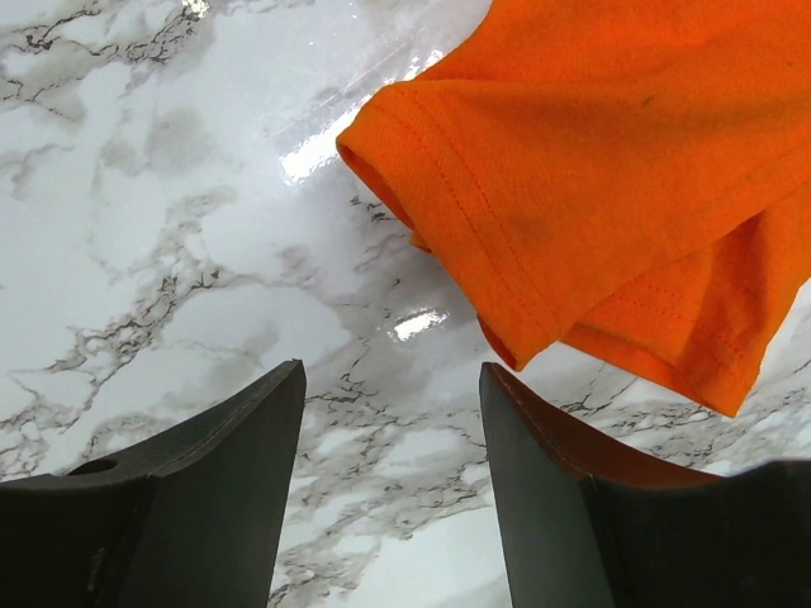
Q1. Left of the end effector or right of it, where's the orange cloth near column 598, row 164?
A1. right

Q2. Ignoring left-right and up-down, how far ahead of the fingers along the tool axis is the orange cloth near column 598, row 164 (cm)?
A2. 4.2

